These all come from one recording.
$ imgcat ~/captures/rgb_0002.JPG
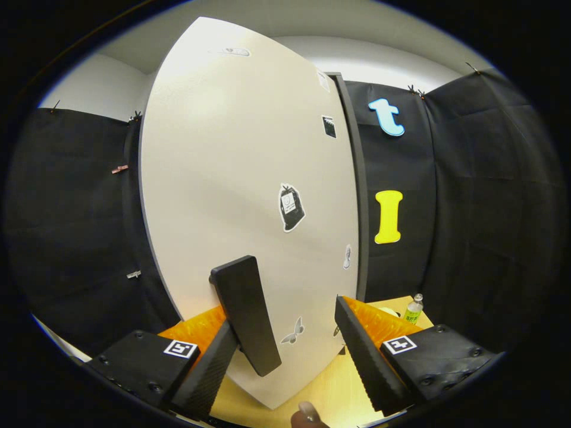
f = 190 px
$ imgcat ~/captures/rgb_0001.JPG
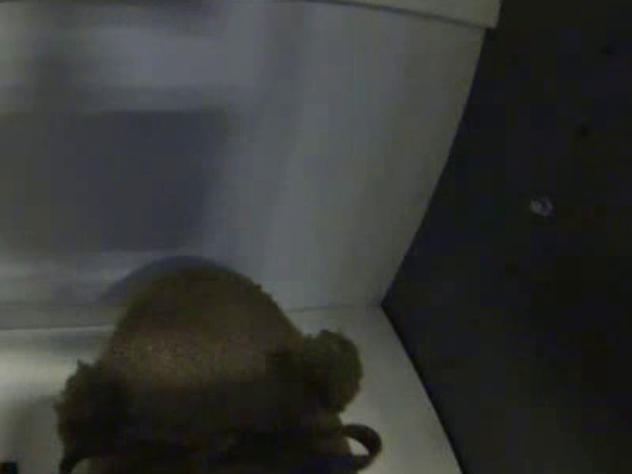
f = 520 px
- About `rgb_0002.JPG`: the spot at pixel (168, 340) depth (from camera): 6.2 cm
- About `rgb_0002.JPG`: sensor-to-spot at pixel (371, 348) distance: 6.6 cm
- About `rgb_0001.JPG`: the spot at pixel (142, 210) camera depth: 17.4 cm
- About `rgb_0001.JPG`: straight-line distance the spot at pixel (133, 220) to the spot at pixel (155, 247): 1.7 cm
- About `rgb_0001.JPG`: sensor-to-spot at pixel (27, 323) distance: 19.6 cm
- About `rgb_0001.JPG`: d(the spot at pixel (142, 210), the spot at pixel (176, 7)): 8.2 cm
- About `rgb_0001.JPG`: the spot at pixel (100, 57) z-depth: 13.0 cm
